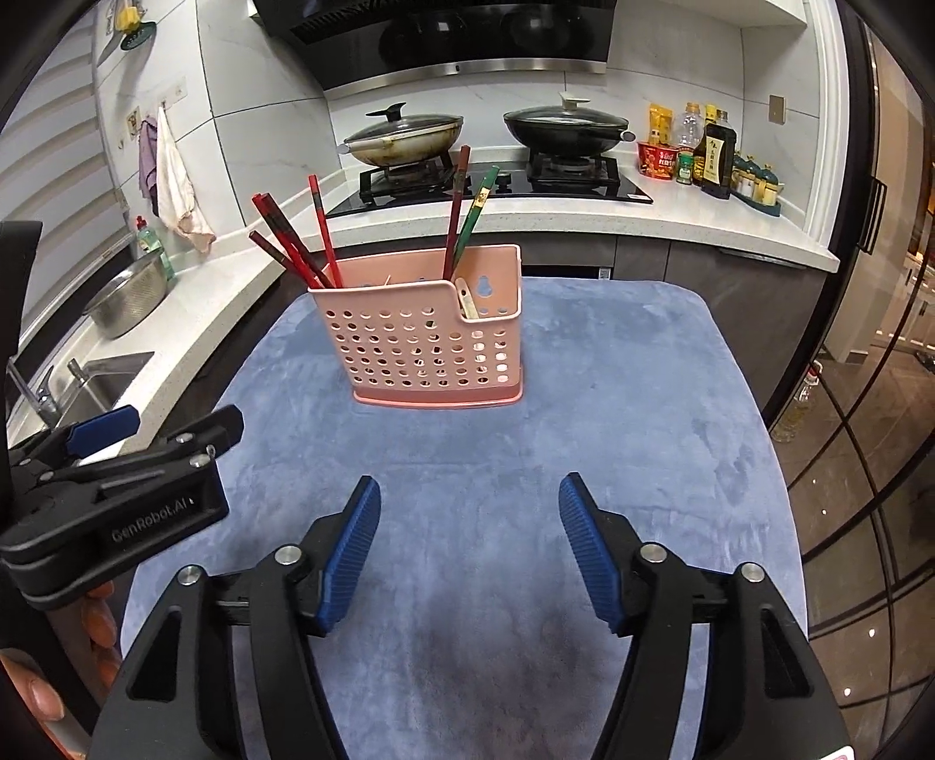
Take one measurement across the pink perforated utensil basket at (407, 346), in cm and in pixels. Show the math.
True span ~ 15.6 cm
Edges: (414, 251), (423, 407)
Span in the image = sqrt((423 - 414)**2 + (407 - 251)**2) = 156 px
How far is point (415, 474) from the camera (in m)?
0.32
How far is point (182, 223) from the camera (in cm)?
56.5
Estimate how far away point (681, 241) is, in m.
0.60
